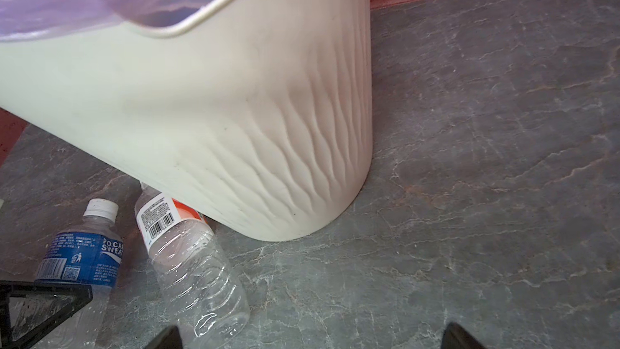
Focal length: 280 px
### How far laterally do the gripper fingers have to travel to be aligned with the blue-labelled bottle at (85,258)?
Left 8.9 in

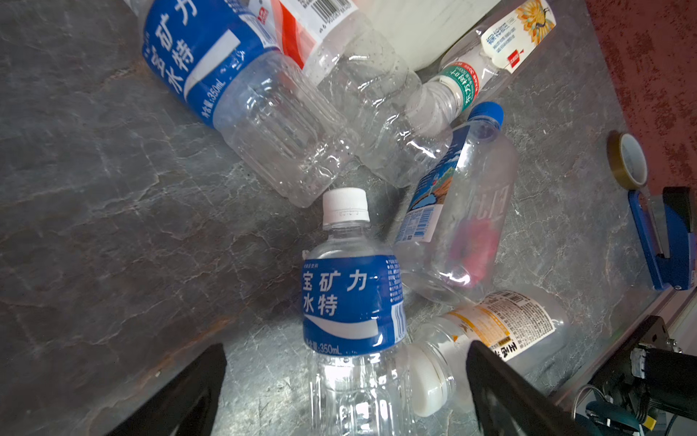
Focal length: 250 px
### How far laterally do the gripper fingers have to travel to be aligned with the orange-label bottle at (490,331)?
Right 4.2 in

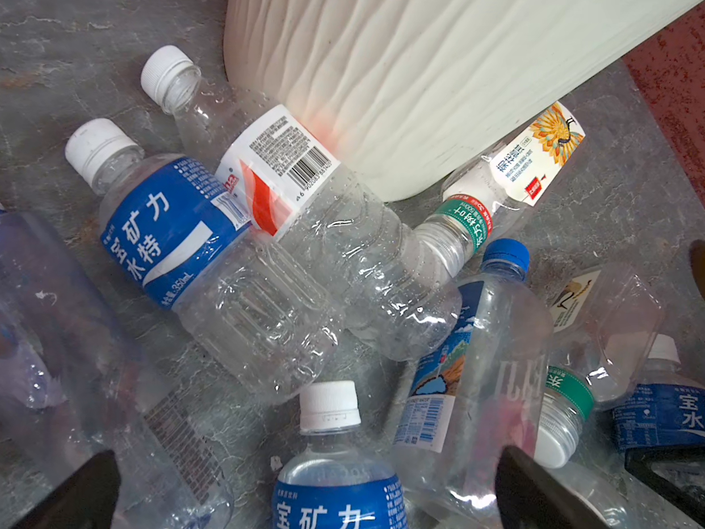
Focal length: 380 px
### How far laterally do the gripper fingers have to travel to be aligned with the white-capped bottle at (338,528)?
Right 0.6 in

